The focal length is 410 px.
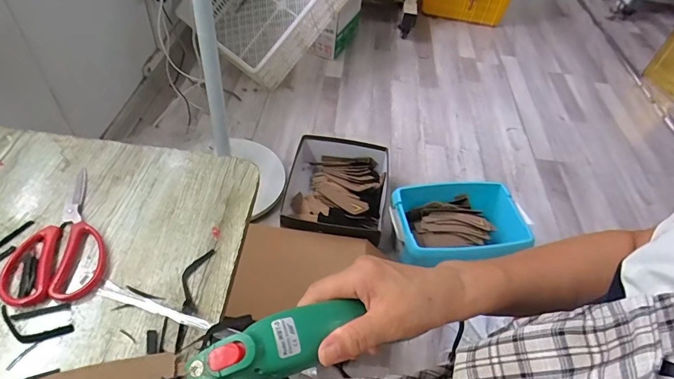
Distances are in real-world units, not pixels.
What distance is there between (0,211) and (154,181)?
0.175m

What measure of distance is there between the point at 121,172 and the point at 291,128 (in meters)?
0.998

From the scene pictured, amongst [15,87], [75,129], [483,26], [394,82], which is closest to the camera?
[15,87]

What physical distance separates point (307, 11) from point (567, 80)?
1.250m

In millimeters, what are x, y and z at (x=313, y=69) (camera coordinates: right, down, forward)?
(-103, -533, 1796)

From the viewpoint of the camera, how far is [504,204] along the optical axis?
43.17 inches

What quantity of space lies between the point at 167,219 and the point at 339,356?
318mm

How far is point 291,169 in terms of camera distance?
132.9cm

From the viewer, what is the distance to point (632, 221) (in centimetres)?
132.7

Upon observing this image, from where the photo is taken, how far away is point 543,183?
55.85 inches

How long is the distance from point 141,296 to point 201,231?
0.327ft

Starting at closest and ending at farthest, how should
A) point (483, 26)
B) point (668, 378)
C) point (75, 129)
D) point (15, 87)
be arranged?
point (668, 378)
point (15, 87)
point (75, 129)
point (483, 26)

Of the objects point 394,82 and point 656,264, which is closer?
point 656,264

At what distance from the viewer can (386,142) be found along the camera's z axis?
1.491 m

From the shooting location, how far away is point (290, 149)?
143.5 cm

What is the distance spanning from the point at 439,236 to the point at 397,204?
138mm

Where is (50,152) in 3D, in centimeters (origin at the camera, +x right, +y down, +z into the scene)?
(-39.8, -5.2, 56.4)

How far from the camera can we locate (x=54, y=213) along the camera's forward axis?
1.618 ft

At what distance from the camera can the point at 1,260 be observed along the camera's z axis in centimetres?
44.7

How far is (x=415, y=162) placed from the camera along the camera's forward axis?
56.88 inches

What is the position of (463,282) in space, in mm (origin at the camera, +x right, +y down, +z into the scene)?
(101, 74, 323)

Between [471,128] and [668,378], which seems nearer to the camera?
[668,378]

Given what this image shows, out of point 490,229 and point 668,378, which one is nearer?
point 668,378
